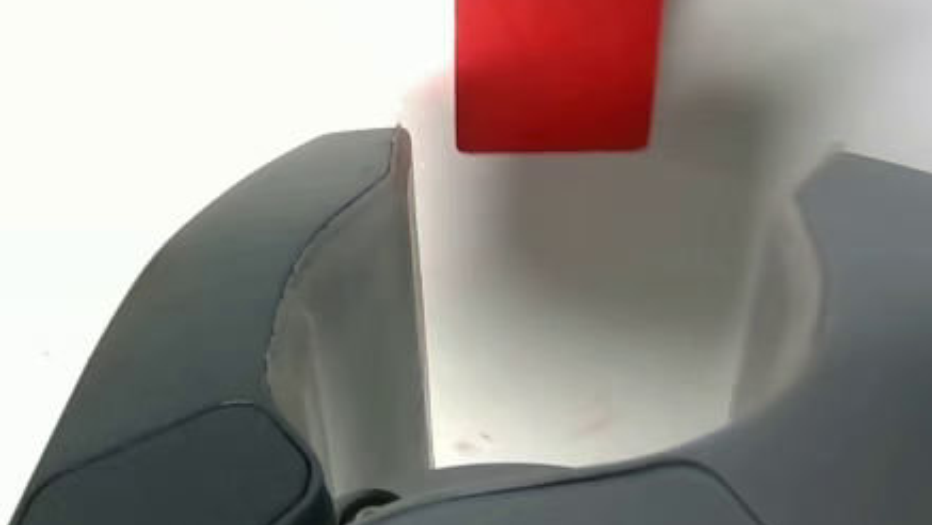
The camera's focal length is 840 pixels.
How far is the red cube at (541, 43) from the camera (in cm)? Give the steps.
Actual size ~ 3.9 cm
Edge pixels: (457, 43), (657, 43)
Size in the image = 657 - 457 = 200 px
Distance = focal length * actual size / size in the image = 840 * 3.9 / 200 = 16.4 cm
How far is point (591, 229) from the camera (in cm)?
22.1
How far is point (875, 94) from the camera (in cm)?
20.2
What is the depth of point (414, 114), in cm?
21.2
